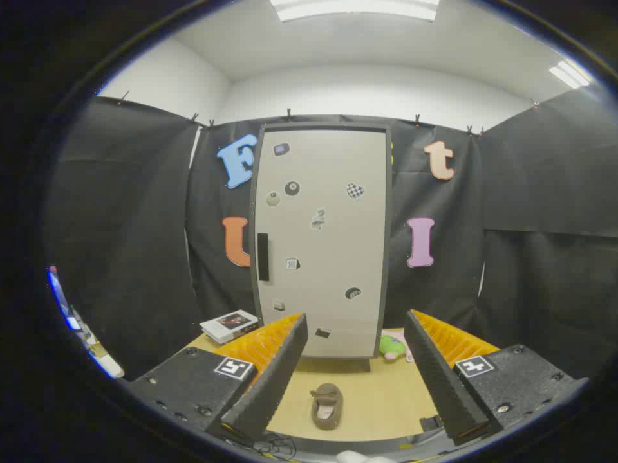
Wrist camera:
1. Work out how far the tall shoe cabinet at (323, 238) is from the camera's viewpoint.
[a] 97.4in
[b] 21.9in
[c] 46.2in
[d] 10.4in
[b]
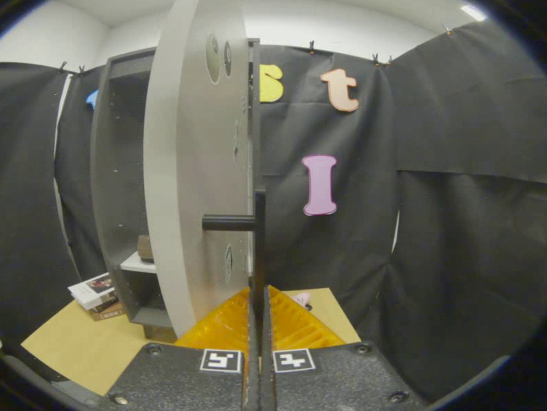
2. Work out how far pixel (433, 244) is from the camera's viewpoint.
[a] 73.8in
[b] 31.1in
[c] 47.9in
[b]
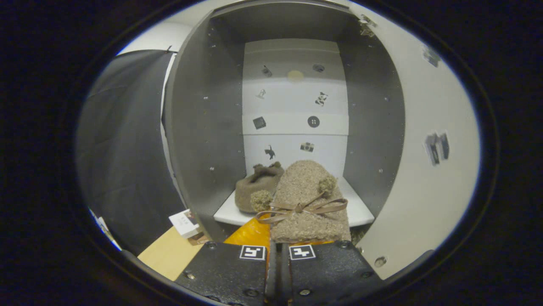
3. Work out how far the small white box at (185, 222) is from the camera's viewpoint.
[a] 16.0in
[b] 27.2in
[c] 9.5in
[a]
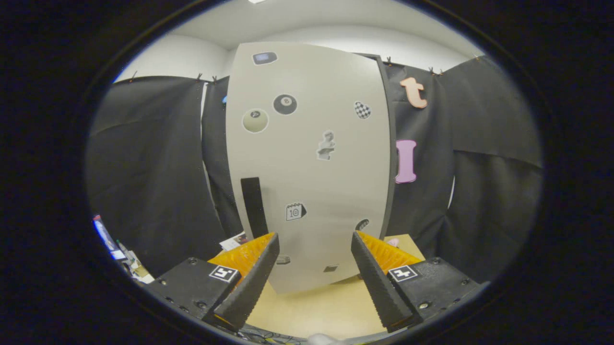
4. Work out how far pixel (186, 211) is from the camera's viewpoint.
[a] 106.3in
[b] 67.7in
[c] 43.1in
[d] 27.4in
[d]
